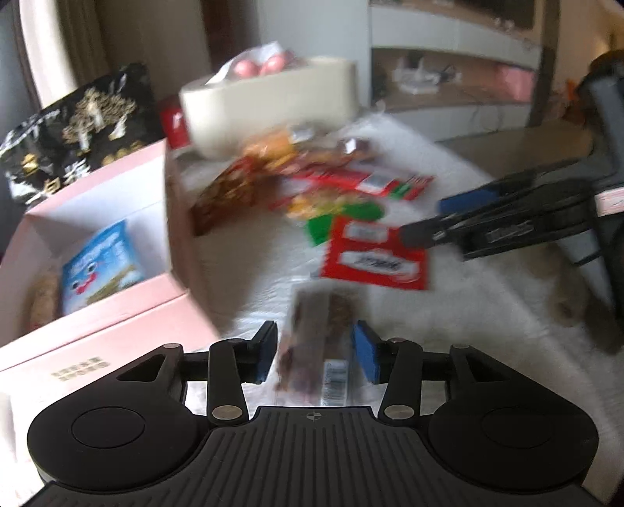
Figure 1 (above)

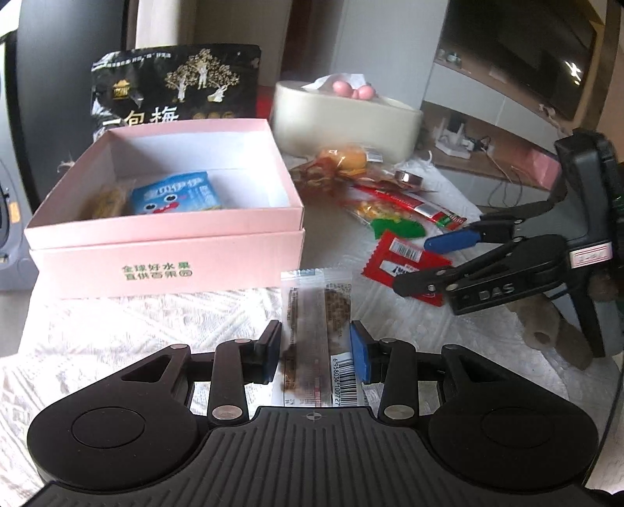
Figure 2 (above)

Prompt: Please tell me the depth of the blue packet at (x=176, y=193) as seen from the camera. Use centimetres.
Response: around 25.7 centimeters

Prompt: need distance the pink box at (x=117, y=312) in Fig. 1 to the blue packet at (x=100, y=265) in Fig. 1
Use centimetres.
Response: around 11.8 centimeters

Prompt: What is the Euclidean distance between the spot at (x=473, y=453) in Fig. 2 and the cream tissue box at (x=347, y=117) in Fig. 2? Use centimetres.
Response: around 40.6 centimeters

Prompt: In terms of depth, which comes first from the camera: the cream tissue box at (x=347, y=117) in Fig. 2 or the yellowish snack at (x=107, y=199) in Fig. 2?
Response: the yellowish snack

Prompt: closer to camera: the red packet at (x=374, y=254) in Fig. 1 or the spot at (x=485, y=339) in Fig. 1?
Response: the spot at (x=485, y=339) in Fig. 1

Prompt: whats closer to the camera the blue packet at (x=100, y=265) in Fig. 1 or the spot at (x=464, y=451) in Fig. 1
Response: the spot at (x=464, y=451) in Fig. 1

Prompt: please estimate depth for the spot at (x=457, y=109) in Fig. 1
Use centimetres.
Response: around 135.3 centimeters

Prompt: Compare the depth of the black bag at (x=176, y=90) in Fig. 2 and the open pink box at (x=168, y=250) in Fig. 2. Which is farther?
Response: the black bag

